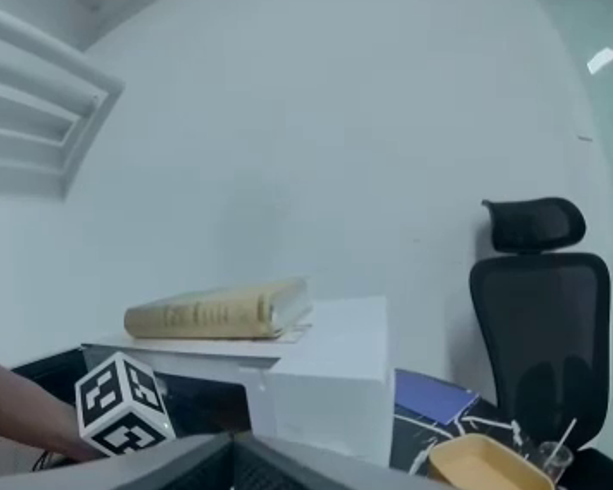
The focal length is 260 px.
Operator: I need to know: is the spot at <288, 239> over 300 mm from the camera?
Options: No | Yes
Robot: Yes
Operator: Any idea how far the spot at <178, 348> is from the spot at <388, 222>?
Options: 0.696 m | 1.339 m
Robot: 0.696 m
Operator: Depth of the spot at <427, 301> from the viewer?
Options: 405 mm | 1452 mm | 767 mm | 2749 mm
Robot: 767 mm
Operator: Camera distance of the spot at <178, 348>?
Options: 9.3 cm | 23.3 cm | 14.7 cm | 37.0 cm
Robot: 23.3 cm
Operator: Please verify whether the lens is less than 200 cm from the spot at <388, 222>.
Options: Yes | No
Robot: Yes
